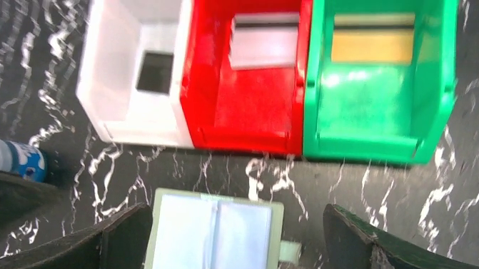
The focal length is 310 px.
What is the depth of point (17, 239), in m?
0.425
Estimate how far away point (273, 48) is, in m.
0.363
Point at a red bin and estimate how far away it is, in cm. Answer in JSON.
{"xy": [243, 81], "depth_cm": 37.1}
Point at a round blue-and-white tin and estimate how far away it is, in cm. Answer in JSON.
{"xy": [13, 157], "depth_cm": 37.9}
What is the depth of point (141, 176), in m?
0.392
